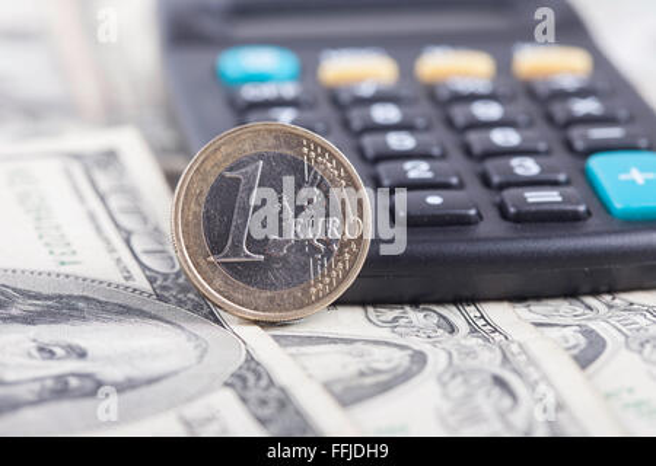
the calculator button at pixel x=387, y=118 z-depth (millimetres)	233
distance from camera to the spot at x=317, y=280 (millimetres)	203
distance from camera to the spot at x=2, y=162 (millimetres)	242
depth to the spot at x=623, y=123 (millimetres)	238
